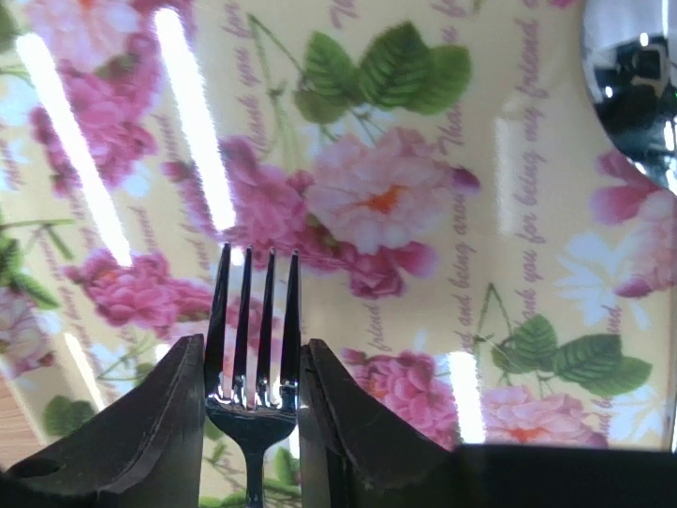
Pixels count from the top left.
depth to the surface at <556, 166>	13.8 cm
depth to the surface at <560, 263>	14.9 cm
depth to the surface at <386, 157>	14.2 cm
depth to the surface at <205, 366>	13.2 cm
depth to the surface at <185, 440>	10.3 cm
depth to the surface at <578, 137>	13.5 cm
